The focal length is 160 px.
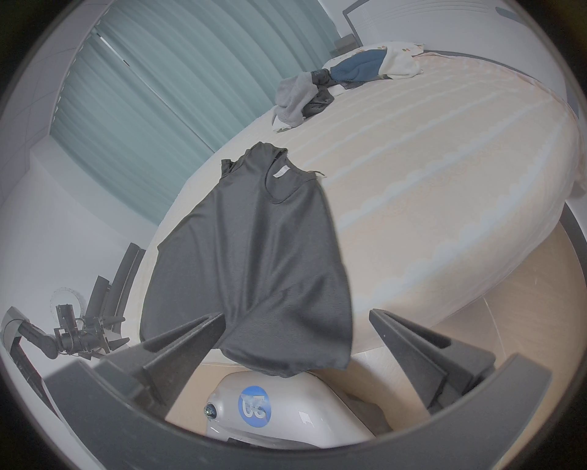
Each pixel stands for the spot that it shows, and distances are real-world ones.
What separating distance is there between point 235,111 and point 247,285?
5.485ft

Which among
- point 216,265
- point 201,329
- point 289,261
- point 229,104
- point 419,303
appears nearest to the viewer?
point 201,329

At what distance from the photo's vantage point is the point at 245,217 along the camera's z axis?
0.27 meters

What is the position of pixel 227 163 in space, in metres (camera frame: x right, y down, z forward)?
(-0.210, -0.230, 0.459)

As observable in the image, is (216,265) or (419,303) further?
(216,265)

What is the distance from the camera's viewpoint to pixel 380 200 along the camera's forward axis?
14.4 centimetres

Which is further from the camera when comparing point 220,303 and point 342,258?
point 220,303

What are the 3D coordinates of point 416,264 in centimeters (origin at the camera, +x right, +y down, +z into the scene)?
(9.6, 2.3, 10.3)

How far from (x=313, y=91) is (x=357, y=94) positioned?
128mm

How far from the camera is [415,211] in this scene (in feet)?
0.39

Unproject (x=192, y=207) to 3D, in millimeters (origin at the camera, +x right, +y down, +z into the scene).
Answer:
(-412, -114, 576)

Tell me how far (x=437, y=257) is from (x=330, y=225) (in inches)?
4.04

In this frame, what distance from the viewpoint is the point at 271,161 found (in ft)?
1.08

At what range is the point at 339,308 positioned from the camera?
0.388 ft

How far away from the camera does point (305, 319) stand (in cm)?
12.5

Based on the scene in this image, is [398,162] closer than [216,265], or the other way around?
[398,162]

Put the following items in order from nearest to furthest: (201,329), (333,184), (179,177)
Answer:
1. (201,329)
2. (333,184)
3. (179,177)

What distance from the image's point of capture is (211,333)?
0.07 metres

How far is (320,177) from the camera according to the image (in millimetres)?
217

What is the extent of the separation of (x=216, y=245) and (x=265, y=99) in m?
1.57

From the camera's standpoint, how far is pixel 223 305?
0.606 feet

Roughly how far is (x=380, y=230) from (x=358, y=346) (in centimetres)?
9.9

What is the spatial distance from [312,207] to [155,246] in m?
0.96
